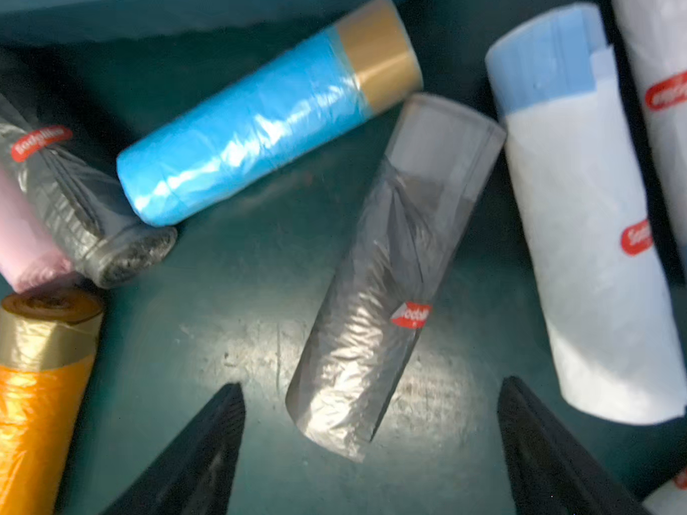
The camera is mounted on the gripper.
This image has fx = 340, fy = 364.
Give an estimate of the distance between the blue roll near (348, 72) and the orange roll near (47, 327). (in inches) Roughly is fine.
approx 8 inches
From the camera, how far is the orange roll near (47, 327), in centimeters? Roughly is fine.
Its depth is about 18 centimeters.
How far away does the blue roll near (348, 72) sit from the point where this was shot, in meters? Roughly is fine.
Somewhere near 0.15 meters.
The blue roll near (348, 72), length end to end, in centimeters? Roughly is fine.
Best guess, 15 centimeters.
